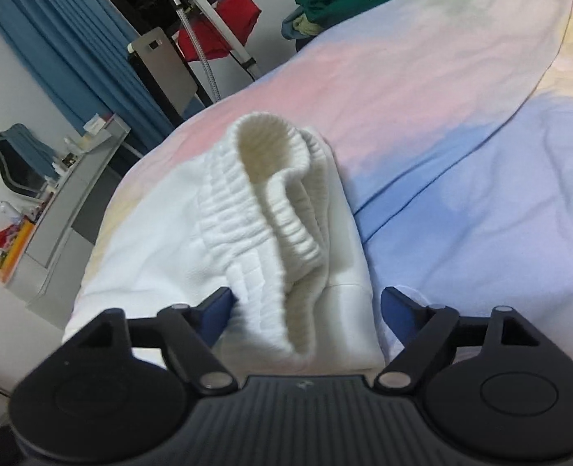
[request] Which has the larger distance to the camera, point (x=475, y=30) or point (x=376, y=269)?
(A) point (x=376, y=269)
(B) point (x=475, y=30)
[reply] B
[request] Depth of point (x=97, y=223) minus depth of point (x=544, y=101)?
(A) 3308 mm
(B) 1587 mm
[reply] B
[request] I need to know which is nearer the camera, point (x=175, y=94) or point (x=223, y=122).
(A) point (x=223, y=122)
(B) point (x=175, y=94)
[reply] A
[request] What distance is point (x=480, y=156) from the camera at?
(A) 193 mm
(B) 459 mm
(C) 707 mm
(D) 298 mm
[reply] A
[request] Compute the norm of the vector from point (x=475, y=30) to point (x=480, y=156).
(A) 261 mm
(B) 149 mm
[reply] A
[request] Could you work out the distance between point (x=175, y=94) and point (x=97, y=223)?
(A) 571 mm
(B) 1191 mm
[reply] B
